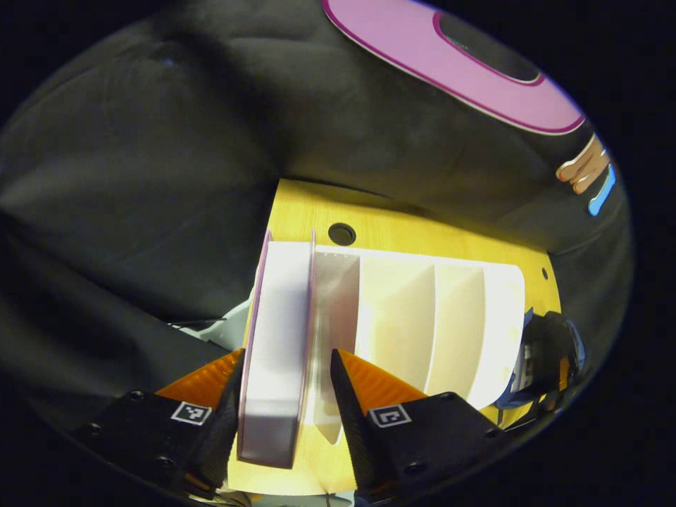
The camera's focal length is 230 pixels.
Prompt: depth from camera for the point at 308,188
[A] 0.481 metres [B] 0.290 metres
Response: [A] 0.481 metres

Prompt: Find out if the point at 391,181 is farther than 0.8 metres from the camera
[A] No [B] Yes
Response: [A] No

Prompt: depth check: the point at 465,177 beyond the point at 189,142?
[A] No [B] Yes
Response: [B] Yes

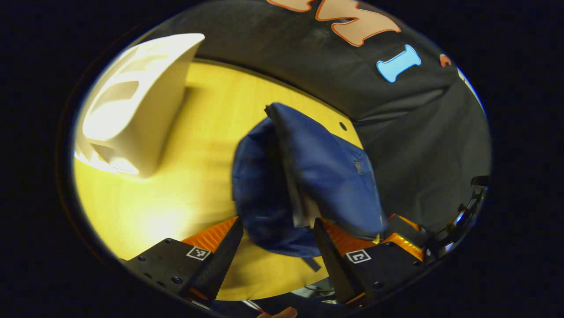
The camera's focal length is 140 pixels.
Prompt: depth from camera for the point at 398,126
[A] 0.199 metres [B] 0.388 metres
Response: [B] 0.388 metres

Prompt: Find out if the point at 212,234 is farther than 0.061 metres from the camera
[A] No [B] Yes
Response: [B] Yes

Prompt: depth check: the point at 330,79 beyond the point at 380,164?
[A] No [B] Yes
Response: [A] No

